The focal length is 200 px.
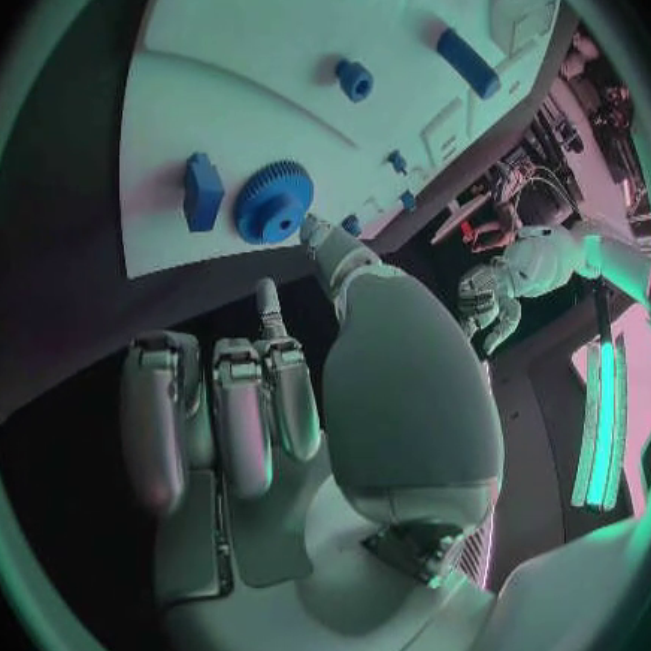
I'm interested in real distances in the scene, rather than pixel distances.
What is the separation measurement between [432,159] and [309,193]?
19.5cm

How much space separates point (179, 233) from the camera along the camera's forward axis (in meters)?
0.103

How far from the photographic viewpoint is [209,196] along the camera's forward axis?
6.8 centimetres

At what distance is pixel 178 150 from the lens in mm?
63

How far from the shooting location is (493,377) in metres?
1.817

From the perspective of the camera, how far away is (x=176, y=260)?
12.0cm

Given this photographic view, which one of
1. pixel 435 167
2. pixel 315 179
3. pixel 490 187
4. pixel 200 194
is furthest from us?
pixel 490 187

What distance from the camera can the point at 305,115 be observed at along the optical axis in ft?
0.286

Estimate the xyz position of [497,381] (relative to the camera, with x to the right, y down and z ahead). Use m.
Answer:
(1.901, 0.507, 1.722)

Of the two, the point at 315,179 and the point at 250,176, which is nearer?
the point at 250,176

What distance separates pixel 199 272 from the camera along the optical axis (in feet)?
0.512

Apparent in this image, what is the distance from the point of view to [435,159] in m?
0.206

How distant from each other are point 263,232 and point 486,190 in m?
1.765

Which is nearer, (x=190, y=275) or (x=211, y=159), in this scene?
(x=211, y=159)

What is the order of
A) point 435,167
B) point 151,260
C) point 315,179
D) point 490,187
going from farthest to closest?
1. point 490,187
2. point 435,167
3. point 315,179
4. point 151,260

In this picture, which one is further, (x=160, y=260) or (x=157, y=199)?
(x=160, y=260)

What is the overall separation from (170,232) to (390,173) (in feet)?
0.719

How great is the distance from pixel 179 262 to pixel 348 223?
18.8cm

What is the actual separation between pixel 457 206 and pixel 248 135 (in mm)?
1748

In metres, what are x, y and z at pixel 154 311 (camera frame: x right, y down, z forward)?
(-0.163, -0.010, 0.151)

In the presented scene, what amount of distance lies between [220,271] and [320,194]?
11.0cm

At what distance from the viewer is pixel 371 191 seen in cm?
21.4

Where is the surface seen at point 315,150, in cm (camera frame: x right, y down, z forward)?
(-0.6, -9.5, 11.6)
